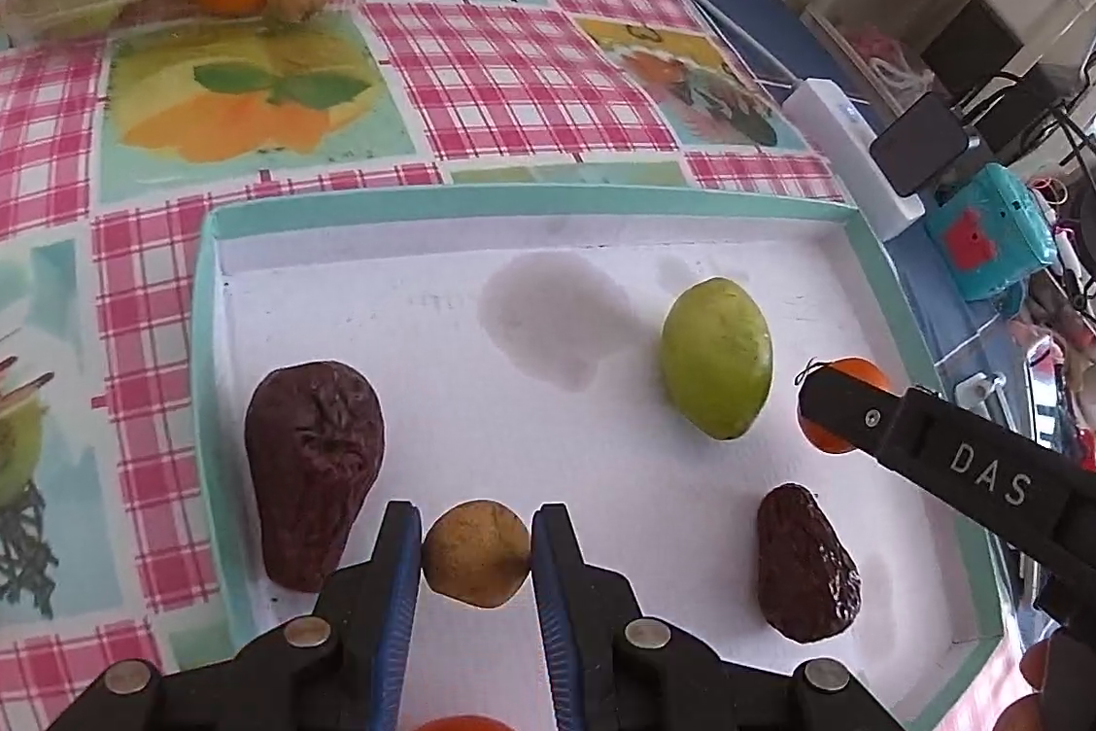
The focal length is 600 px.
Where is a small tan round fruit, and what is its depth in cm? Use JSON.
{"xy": [477, 543], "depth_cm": 11.5}
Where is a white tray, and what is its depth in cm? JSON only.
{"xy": [498, 315], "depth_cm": 19.1}
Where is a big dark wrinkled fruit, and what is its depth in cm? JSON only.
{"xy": [811, 592], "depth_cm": 15.2}
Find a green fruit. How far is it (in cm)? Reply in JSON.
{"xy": [714, 350], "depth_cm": 17.3}
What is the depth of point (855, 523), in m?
0.20
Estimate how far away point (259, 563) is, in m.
0.14
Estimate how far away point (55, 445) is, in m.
0.14
